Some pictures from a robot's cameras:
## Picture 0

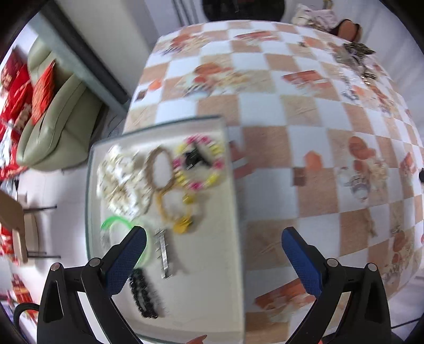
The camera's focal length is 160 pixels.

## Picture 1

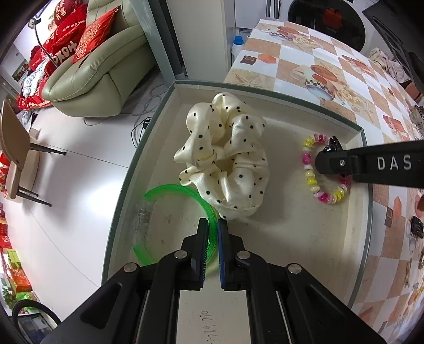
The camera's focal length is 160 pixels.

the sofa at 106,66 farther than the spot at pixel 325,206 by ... 31.7cm
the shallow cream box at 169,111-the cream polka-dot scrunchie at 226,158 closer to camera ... the cream polka-dot scrunchie
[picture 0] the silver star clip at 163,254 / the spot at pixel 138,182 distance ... 9.0cm
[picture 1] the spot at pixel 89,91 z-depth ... 54.5cm
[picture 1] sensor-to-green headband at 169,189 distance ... 13.7cm
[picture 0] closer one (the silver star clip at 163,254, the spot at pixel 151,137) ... the silver star clip at 163,254
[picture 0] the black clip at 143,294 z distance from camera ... 15.2cm
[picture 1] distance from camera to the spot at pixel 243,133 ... 11.0cm
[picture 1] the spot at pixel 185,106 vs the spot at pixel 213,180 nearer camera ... the spot at pixel 213,180
